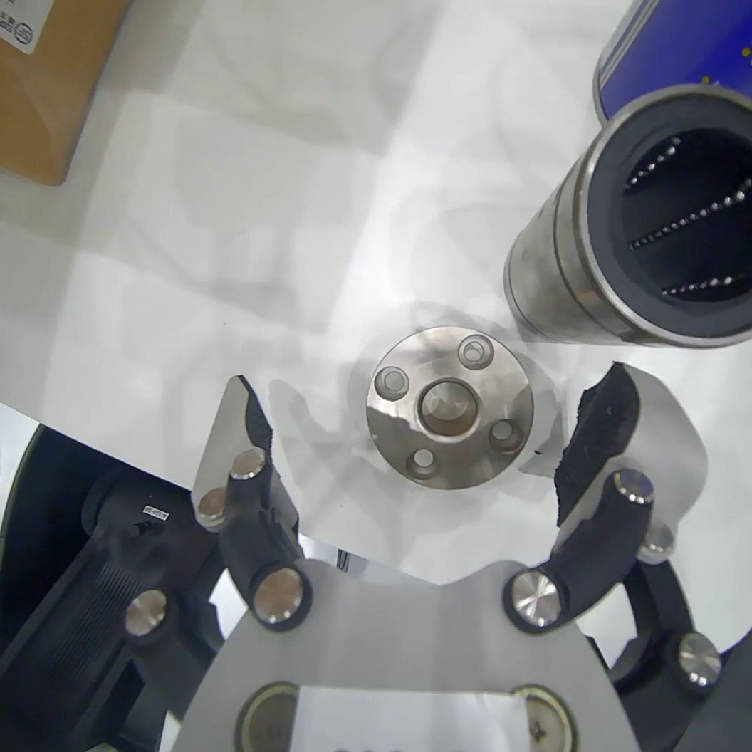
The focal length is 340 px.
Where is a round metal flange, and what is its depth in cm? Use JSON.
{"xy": [448, 398], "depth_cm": 11.9}
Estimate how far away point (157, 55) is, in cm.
13.6
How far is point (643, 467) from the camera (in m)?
0.076
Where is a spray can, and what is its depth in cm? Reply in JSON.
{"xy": [717, 50], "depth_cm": 7.4}
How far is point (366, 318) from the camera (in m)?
0.138
